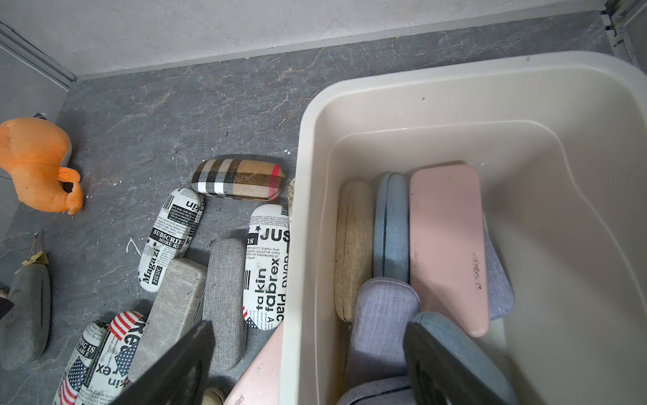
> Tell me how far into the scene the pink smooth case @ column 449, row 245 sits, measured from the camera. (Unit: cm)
23.8 cm.
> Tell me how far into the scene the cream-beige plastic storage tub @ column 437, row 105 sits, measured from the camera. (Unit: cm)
19.0 cm.
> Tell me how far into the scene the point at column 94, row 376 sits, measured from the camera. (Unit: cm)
31.4 cm.
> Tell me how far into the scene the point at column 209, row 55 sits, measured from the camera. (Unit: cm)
50.1 cm.
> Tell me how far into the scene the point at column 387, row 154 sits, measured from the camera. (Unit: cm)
25.5 cm.
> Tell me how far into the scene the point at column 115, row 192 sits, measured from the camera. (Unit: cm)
45.4 cm.
